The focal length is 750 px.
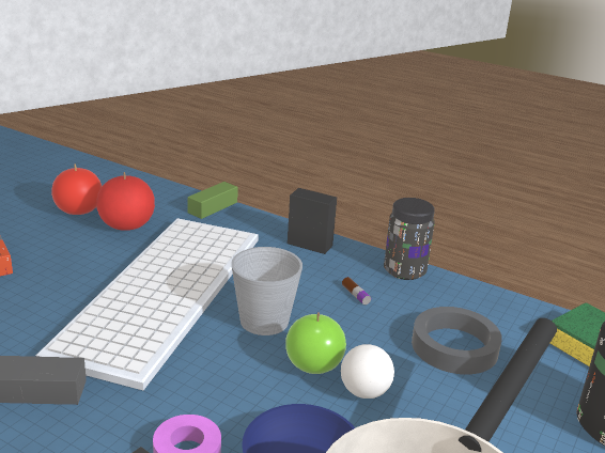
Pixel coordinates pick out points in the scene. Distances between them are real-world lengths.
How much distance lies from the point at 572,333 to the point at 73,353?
1.875 feet

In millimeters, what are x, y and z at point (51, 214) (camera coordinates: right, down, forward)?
(-383, -19, 1140)

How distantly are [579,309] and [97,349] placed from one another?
1.902 ft

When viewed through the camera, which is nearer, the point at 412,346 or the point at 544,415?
the point at 544,415

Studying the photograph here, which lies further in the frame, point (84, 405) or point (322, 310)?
point (322, 310)

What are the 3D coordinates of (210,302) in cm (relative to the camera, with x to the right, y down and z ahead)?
(-11.7, 9.6, 94.6)

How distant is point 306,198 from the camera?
3.466ft

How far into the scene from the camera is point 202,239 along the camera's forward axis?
3.501 ft

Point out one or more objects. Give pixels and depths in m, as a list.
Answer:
- ball [367, 371]: 0.776 m
- block [212, 200]: 1.159 m
- cup [263, 297]: 0.862 m

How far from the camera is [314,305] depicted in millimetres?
962

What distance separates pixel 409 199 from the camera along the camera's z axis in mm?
1023

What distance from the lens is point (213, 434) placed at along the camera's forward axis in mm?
719

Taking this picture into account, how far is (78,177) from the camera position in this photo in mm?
1108

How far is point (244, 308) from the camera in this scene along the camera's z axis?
88.4 centimetres

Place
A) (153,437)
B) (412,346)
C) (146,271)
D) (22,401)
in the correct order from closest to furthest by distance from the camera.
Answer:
(153,437) < (22,401) < (412,346) < (146,271)

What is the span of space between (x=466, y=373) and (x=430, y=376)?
0.140ft

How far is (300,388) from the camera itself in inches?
32.11

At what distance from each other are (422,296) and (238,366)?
0.285 m
